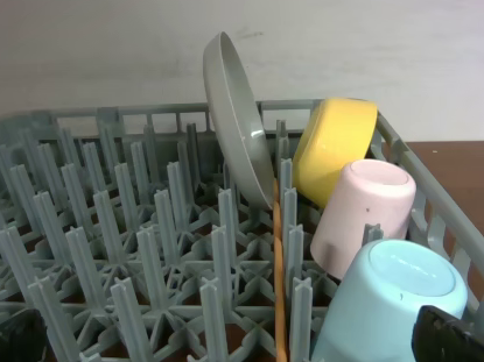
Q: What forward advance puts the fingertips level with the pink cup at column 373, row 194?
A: 17.7 centimeters.
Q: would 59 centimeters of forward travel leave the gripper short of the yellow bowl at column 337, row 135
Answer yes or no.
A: No
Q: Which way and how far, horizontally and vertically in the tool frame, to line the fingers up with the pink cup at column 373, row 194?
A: To line the gripper up with the pink cup at column 373, row 194 in its own frame, it should move 10.2 centimeters right and 4.8 centimeters down.
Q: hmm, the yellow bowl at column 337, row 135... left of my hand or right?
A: I'd say right.
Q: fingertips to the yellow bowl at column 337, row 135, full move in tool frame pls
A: You'd move 9.2 centimeters right, 2.7 centimeters down and 25.3 centimeters forward.
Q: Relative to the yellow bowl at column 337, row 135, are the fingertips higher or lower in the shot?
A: In the shot, the fingertips appear lower than the yellow bowl at column 337, row 135.
